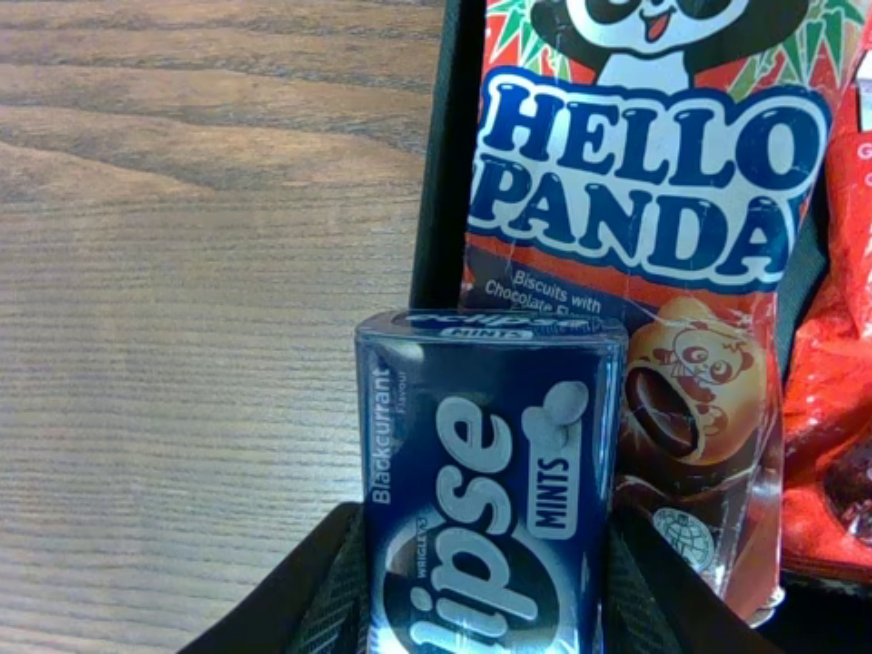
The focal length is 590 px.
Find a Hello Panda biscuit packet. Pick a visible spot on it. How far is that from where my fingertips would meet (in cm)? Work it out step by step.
Where the fingertips would meet: pixel (474, 537), depth ≈ 9.5 cm
Hello Panda biscuit packet: pixel (660, 100), depth ≈ 8.5 cm
Ahead = object depth - fingertip depth = 8.5 - 9.5 = -1.0 cm
Right of the fingertips ≈ 2.7 cm
Down from the fingertips ≈ -6.7 cm
Straight-line distance = √(ahead² + right² + down²) = √((-1.0)² + 2.7² + (-6.7)²) = 7.3 cm
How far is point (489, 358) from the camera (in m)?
0.073
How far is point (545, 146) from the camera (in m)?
0.091
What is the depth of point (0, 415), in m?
0.209
